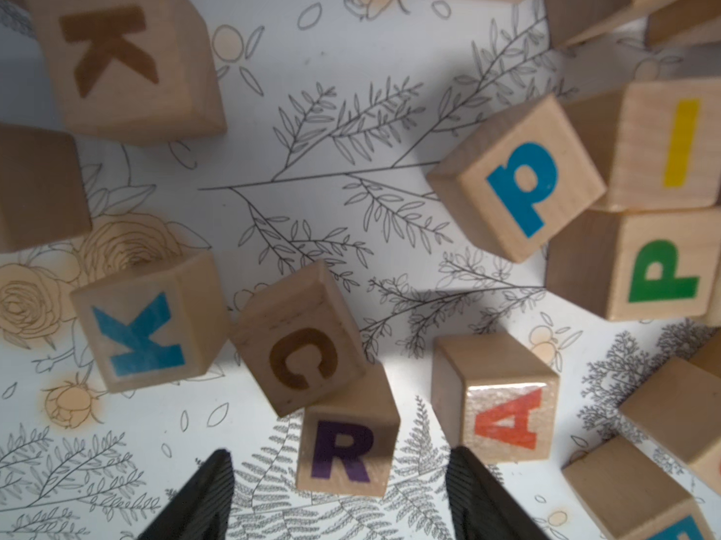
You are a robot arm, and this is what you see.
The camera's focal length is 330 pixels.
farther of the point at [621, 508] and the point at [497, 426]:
the point at [621, 508]
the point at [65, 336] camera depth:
11.1 cm
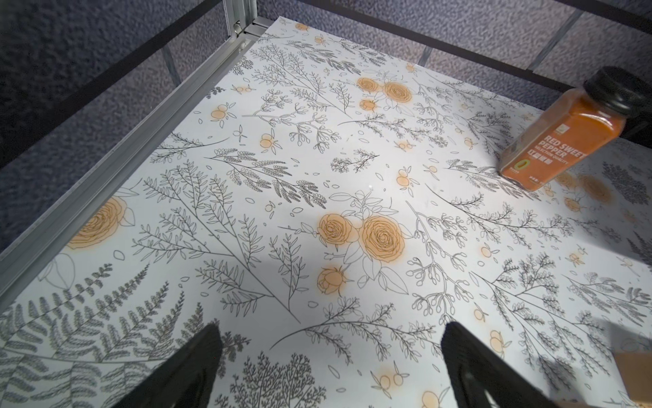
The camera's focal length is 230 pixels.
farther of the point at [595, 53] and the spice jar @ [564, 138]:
the point at [595, 53]
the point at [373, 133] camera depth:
25.6 cm
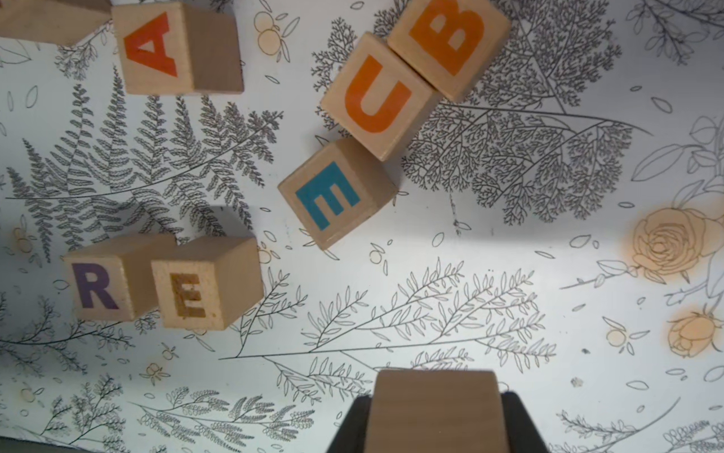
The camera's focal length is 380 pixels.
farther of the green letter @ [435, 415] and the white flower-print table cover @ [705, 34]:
the white flower-print table cover
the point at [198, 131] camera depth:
18.9 cm
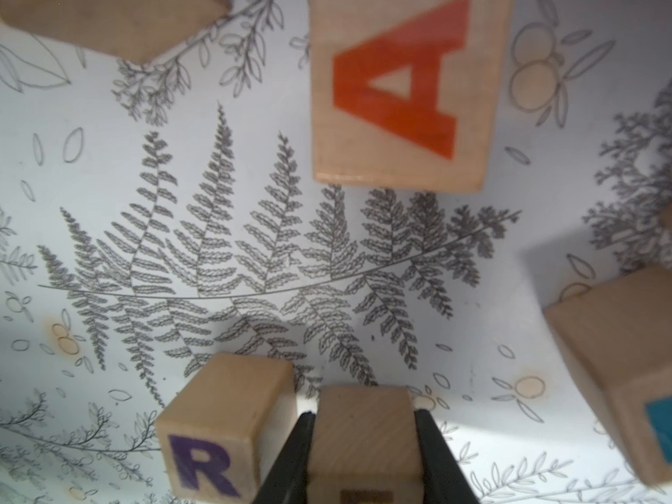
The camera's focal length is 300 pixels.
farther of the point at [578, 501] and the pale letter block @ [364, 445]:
the point at [578, 501]
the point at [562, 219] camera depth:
7.2 cm
